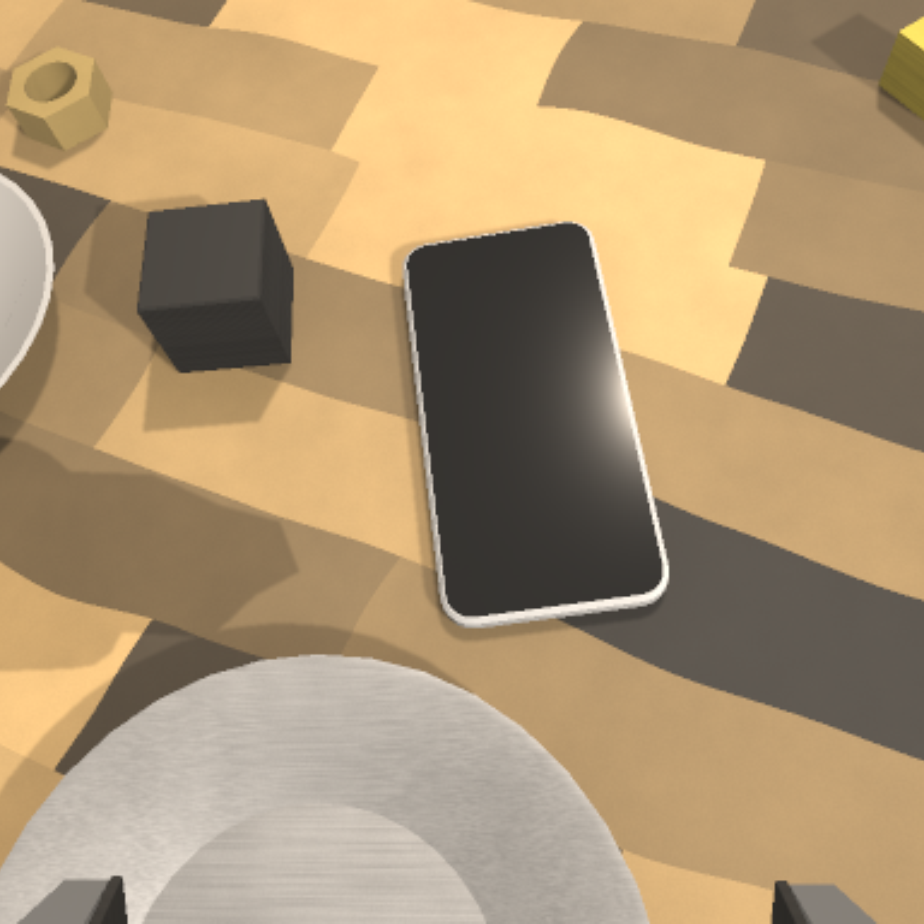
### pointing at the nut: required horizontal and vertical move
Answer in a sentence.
Adjust 6.7 in to the left and 5.8 in up.

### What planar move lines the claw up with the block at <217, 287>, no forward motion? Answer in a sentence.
Slide 3.2 in to the left and 3.2 in up.

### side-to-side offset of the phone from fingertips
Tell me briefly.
Approximately 1.2 in to the right.

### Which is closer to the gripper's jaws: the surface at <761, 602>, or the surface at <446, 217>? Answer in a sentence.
The closer one is the surface at <761, 602>.

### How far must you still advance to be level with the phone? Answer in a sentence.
That'd be 7.7 in.

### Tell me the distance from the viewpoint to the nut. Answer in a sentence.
That's 16.7 in.

